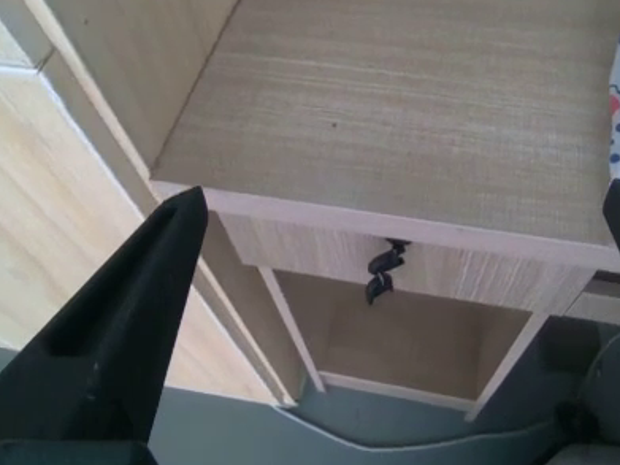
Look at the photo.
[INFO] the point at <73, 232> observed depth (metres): 0.391
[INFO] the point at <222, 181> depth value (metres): 0.323
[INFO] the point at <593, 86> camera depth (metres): 0.332
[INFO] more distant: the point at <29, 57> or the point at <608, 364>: point at <608, 364>
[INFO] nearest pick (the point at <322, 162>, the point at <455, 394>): point at <322, 162>
